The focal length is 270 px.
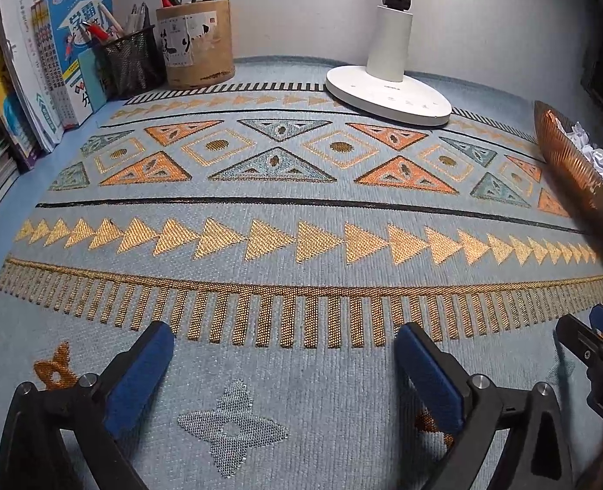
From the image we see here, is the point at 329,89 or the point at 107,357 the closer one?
the point at 107,357

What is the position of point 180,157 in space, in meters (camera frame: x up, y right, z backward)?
(0.070, -0.096, -0.191)

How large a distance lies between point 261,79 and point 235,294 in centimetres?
29.7

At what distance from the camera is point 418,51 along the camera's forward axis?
308mm

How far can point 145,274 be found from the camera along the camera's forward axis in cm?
12.8

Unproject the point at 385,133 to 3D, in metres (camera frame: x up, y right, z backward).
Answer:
(0.104, 0.080, -0.227)

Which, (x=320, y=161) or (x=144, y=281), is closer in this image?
(x=144, y=281)

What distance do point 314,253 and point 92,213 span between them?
16.3cm

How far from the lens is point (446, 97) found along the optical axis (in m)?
0.325

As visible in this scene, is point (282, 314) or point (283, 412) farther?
point (282, 314)

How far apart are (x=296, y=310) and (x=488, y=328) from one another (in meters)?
0.109

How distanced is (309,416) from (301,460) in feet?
0.066

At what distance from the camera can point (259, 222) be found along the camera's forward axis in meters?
0.154

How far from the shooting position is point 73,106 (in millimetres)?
219

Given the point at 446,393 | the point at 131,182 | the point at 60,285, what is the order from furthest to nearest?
the point at 131,182 > the point at 60,285 > the point at 446,393

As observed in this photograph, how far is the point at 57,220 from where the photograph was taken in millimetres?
147

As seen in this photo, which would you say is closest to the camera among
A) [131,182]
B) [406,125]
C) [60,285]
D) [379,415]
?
[379,415]

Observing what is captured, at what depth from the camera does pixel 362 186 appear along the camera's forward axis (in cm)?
17.8

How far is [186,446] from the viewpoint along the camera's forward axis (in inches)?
3.17

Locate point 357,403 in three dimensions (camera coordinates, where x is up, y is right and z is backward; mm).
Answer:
(-67, 25, -98)

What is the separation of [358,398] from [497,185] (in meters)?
0.224

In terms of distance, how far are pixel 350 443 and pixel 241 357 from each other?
61 mm

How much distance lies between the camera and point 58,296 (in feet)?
0.367
